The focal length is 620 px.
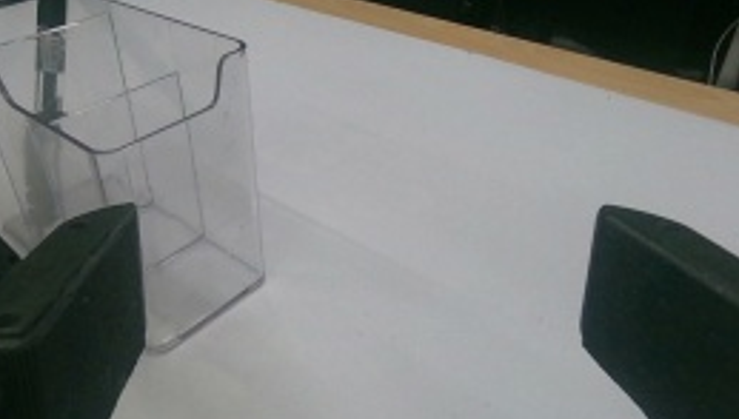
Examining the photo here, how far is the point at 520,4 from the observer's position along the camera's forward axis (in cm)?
214.2

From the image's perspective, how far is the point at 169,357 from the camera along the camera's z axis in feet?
0.72

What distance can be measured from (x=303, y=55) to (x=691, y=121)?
0.26 m

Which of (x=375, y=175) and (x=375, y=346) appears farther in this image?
(x=375, y=175)

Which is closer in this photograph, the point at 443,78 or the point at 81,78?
the point at 81,78

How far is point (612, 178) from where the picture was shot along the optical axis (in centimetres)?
33.0

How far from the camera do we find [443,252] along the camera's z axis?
0.906 feet

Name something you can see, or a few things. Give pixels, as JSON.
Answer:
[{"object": "holder", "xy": [121, 146]}]

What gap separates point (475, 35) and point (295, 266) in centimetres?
35.9

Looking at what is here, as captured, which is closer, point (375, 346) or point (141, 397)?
point (141, 397)

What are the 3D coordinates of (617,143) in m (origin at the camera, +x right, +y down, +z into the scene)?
(0.135, -0.036, 0.360)

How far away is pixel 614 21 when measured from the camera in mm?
1927

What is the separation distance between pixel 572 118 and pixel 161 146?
0.28 meters

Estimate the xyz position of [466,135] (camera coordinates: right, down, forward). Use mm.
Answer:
(54, -43, 364)

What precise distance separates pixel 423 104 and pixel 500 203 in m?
0.11

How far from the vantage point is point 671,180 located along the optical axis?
330 millimetres

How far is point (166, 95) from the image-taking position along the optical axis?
0.743ft

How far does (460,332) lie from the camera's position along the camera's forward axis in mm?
237
